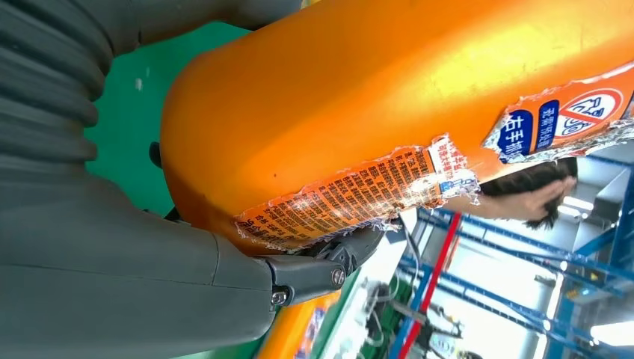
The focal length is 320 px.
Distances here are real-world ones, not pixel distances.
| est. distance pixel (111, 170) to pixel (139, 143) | 3 cm |
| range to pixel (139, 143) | 24 cm |
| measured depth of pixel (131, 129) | 23 cm |
